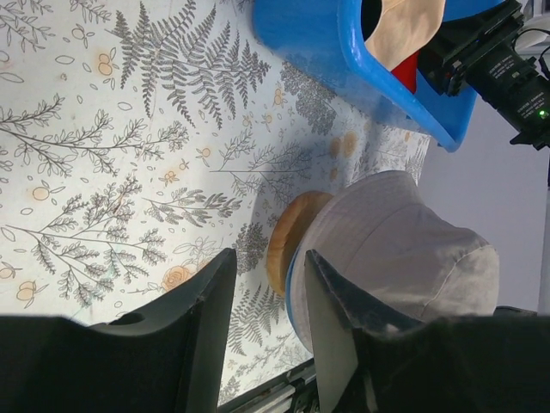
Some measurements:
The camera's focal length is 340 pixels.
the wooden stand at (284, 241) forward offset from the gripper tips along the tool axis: 14.7 centimetres
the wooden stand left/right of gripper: right
